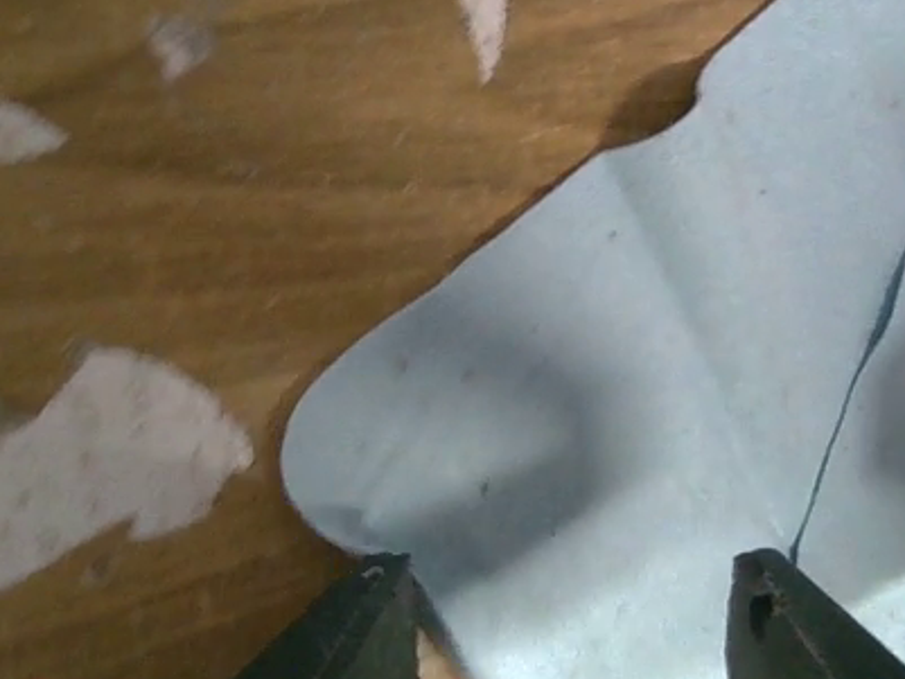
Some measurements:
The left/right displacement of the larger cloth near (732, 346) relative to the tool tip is 2.2 cm right.
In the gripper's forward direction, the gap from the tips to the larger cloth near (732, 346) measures 3.3 cm.
